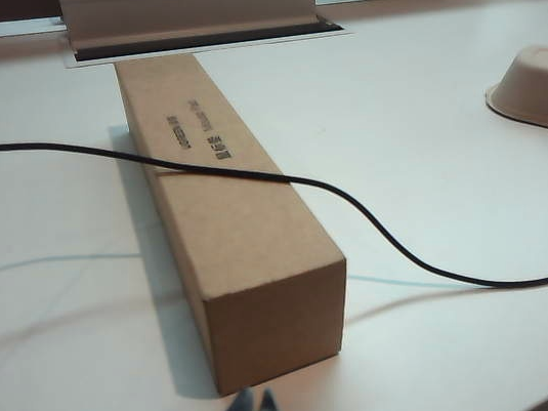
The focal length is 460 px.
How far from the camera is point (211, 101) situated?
33.6cm

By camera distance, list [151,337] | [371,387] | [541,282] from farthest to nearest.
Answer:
[541,282] > [151,337] > [371,387]

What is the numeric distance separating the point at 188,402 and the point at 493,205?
25.9 cm

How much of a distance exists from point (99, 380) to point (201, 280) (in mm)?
86

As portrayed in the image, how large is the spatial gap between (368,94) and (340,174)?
0.559ft

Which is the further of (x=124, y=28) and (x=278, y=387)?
(x=124, y=28)

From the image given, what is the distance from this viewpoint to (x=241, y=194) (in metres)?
0.244

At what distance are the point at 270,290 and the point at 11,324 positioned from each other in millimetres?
159

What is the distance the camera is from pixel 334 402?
0.220 m

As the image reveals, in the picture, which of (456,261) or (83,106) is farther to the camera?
(83,106)

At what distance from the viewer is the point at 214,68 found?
57.8cm

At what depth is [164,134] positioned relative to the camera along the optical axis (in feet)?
0.974

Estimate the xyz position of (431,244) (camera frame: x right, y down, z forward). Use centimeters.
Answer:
(10.7, 2.6, 31.0)

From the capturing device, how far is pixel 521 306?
0.870 feet

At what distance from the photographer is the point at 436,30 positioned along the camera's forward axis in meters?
0.712

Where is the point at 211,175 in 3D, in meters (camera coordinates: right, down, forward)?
(-0.034, -0.016, 0.259)

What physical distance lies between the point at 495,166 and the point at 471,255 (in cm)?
12.7

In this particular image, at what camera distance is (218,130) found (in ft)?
0.990

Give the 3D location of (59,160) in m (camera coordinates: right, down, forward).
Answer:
(-0.178, -0.037, 0.402)

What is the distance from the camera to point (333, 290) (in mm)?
211

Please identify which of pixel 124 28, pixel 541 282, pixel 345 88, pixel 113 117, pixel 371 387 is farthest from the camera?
pixel 124 28

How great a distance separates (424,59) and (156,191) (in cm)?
44.9

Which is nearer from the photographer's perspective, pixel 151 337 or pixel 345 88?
pixel 151 337
